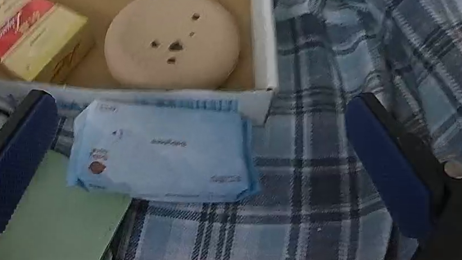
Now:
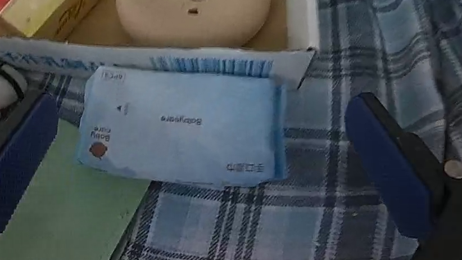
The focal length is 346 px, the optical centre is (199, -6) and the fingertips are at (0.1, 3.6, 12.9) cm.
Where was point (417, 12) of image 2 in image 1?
[371, 53]
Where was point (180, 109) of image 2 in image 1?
[167, 133]
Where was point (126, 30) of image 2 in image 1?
[114, 76]
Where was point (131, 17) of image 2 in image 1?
[118, 65]
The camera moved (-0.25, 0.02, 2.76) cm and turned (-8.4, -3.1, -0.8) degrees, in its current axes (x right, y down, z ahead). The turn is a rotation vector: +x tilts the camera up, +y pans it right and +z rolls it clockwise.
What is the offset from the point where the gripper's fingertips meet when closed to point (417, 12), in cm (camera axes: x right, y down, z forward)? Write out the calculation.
In image 1: (371, 53)
Lens distortion: too large to triangulate
Depth ≈ 15.5 cm
Right of the camera ≈ 11.4 cm
Down from the camera ≈ 0.9 cm
From the fingertips = (right, down, depth) − fingertips = (11.4, 0.9, 15.5) − (0.1, 3.6, 12.9) = (11.3, -2.7, 2.6) cm
Would closing now pinch that exact spot? no
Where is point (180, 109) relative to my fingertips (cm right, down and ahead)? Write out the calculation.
In image 1: (167, 133)
Lens distortion: too large to triangulate
Depth ≈ 12.0 cm
Right of the camera = (x − centre x) × depth ÷ focal length = (180 − 199) × 12.0 ÷ 346 = -0.7 cm
Down from the camera = (y − centre y) × depth ÷ focal length = (109 − (-6)) × 12.0 ÷ 346 = 4.0 cm
From the fingertips = (right, down, depth) − fingertips = (-0.7, 4.0, 12.0) − (0.1, 3.6, 12.9) = (-0.8, 0.4, -0.9) cm
Would closing now pinch that exact spot? yes
